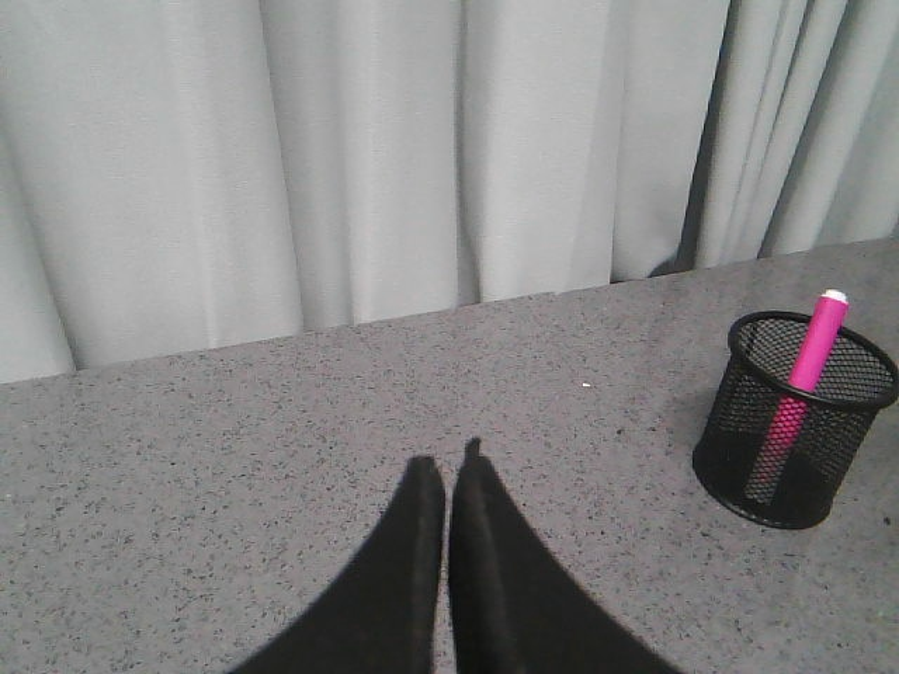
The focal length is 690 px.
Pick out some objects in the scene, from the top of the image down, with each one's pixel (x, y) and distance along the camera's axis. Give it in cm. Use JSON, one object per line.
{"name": "white curtain", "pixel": [176, 174], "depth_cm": 45.8}
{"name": "pink marker", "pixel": [785, 426], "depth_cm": 37.2}
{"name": "black mesh pen holder", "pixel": [774, 452], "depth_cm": 38.4}

